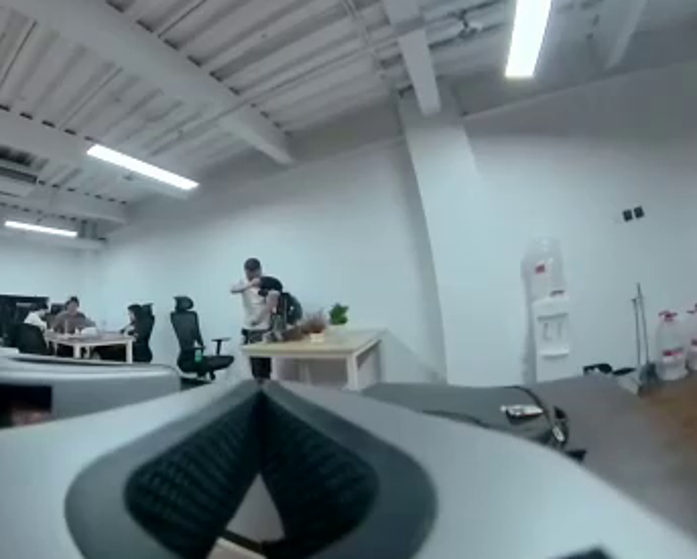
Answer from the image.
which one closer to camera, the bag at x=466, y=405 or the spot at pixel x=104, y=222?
Pretty sure it's the bag at x=466, y=405.

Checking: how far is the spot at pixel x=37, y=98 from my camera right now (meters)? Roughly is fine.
Looks like 1.51 m.

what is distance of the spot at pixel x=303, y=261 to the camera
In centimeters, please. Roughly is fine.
About 349 cm from the camera.

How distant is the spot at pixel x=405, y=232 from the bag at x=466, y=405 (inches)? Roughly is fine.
101 in

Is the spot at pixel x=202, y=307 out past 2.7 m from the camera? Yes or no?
yes

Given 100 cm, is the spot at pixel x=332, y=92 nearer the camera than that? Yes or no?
no

